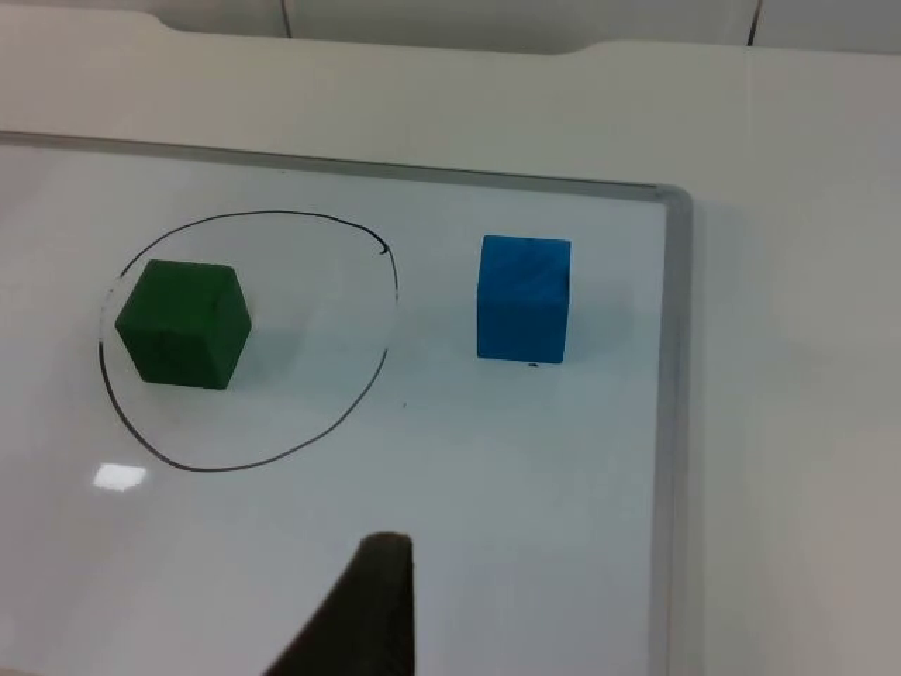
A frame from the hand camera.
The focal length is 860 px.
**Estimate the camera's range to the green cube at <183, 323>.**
The camera is 442 mm from the green cube at <183, 323>.

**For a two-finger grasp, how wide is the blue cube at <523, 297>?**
I'd say 48 mm.

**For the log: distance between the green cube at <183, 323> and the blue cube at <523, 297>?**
It comes to 175 mm.

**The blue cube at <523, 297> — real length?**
I make the blue cube at <523, 297> about 69 mm.

